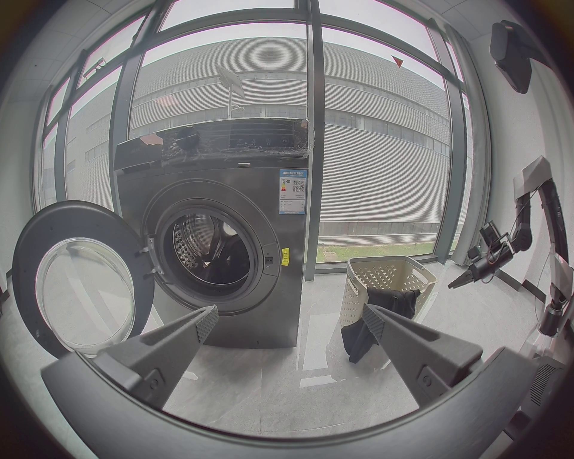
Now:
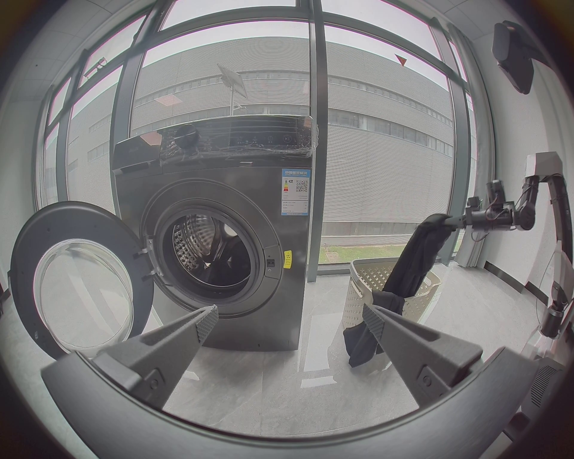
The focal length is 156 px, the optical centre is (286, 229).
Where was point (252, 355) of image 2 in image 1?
[251, 352]
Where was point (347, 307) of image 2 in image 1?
[344, 305]
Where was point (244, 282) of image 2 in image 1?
[243, 280]
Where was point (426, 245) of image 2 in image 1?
moved
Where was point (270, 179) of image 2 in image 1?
[268, 179]
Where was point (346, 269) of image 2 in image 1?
[343, 268]
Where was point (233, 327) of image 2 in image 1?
[233, 325]
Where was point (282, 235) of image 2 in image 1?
[280, 233]
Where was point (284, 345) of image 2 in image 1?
[282, 342]
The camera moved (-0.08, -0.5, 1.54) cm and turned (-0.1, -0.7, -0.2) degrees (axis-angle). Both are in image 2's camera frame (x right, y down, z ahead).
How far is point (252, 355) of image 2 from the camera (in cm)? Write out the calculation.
Match in image 1: (251, 352)
Lens distortion: too large to triangulate
Estimated depth ≈ 54.7 cm
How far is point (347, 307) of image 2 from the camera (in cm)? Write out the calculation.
Match in image 1: (344, 305)
Lens distortion: too large to triangulate
Estimated depth ≈ 65.0 cm
